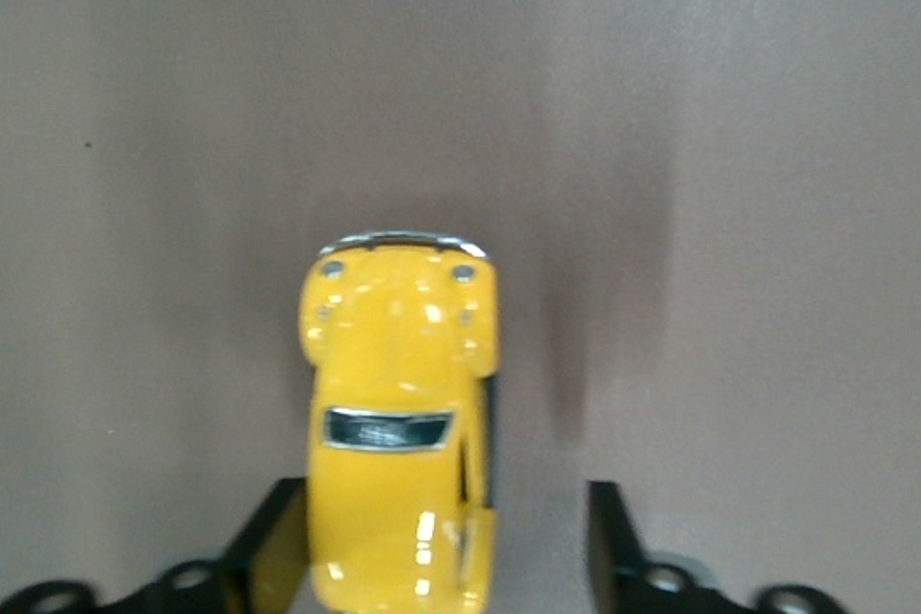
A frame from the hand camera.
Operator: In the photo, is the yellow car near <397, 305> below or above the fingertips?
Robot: The yellow car near <397, 305> appears above the fingertips in the photo.
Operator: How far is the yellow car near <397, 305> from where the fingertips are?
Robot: Around 0.056 meters, I'd say.
